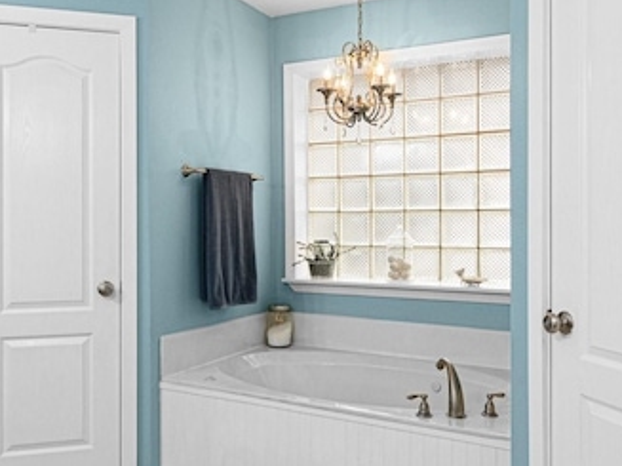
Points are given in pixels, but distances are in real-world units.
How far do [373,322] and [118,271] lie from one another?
1435mm

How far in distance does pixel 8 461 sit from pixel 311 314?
1747mm

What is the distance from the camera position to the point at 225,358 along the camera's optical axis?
3554 millimetres

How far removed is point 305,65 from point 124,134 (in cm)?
136

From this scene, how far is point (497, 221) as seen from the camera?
372 cm

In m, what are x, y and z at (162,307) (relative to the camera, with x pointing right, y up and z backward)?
(-0.68, -0.34, -3.16)

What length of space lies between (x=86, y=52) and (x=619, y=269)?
2224mm

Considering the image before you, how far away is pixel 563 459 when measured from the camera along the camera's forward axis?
6.76 feet

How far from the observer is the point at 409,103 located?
3.96 m

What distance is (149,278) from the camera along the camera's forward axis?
3.06m

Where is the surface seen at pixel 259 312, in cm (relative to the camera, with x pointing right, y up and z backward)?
(-29, -45, -393)

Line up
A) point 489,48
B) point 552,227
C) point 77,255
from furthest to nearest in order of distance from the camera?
point 489,48 > point 77,255 > point 552,227

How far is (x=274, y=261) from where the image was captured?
4.09 meters

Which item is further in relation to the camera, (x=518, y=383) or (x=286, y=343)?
(x=286, y=343)

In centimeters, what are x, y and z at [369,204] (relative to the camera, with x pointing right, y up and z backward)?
(33, 16, -406)

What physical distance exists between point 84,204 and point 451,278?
76.8 inches

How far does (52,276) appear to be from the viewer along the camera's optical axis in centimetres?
291

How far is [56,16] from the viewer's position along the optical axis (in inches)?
114

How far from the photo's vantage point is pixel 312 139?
4.22 m

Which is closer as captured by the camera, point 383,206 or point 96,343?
point 96,343

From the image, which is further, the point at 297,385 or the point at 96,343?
the point at 297,385

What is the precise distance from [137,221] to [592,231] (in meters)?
1.87

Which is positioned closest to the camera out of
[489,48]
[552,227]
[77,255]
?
[552,227]
